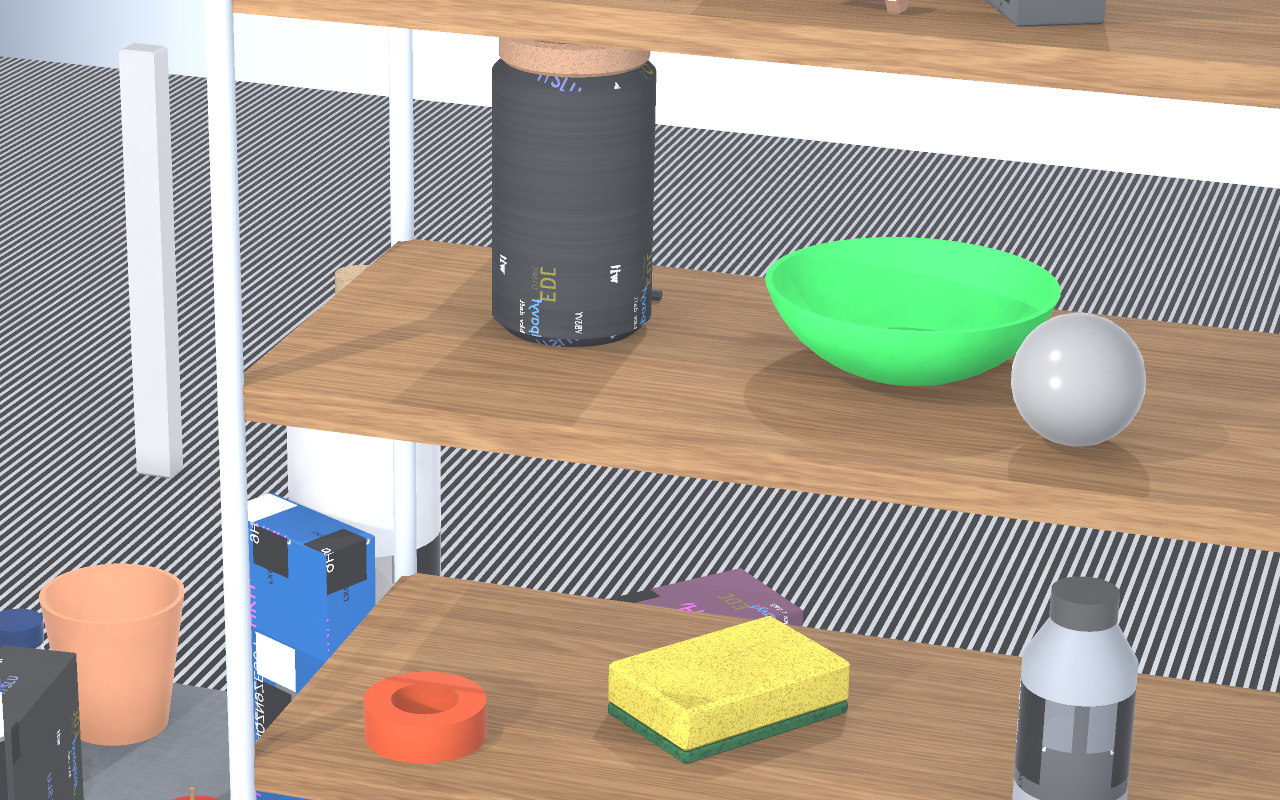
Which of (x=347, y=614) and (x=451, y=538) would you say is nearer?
(x=347, y=614)

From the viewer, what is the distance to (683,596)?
1748 millimetres

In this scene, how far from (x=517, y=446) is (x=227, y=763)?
0.586 metres

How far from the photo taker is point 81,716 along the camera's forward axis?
1.869 m

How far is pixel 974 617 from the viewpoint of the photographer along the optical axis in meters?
4.143

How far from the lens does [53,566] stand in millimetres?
4240

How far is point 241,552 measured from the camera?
1.392m

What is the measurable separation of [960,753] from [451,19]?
0.432 meters

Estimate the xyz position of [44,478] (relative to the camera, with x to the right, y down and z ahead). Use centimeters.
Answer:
(-87.1, 11.5, 453.0)

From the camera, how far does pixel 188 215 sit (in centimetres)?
570.8

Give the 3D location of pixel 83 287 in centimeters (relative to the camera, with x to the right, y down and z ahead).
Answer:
(-95.7, -19.3, 532.2)

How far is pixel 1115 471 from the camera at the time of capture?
1293mm

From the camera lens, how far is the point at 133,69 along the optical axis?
4.321m

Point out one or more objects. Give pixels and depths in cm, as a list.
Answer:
- cup [117,646]: 183.9 cm
- jar [572,191]: 138.7 cm

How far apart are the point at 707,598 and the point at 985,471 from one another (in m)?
0.475

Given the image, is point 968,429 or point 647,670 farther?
point 647,670

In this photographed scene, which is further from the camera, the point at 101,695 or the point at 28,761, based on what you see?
the point at 101,695

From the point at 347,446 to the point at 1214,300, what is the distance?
12.531 feet
